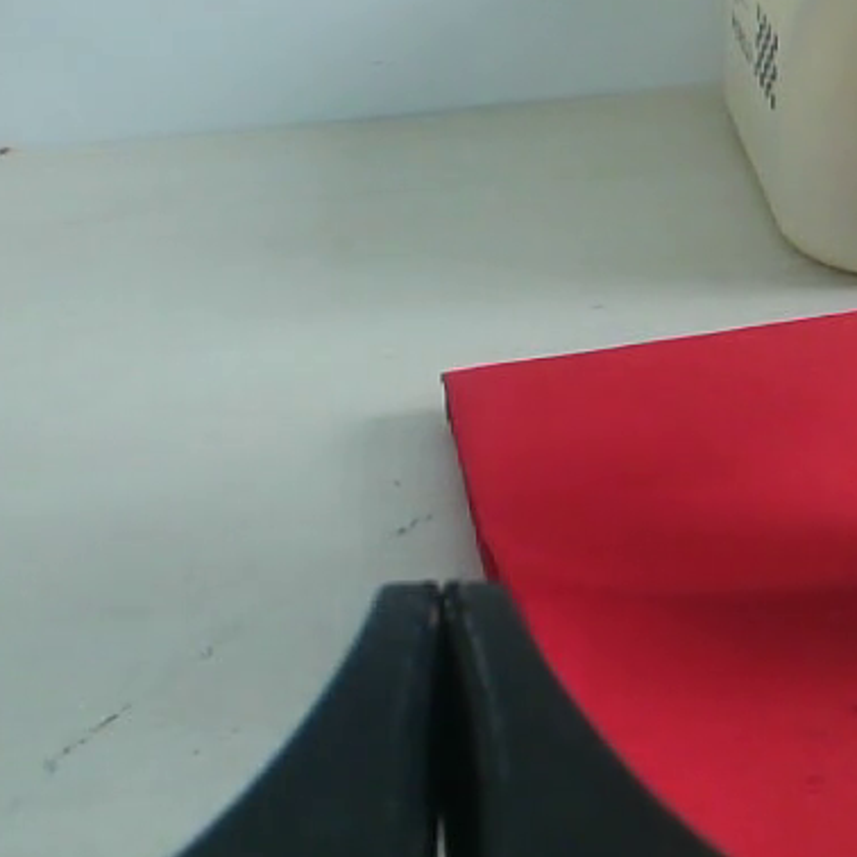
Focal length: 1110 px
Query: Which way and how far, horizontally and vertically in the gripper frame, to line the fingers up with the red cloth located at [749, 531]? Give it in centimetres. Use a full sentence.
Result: The in-plane displacement from the gripper axis to the red cloth located at [749, 531] amounts to 9.6 cm right and 9.8 cm down.
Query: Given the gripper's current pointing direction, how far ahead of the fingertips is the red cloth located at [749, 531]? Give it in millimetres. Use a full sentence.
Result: The forward distance from the fingertips along the gripper's pointing direction to the red cloth located at [749, 531] is 207 mm.
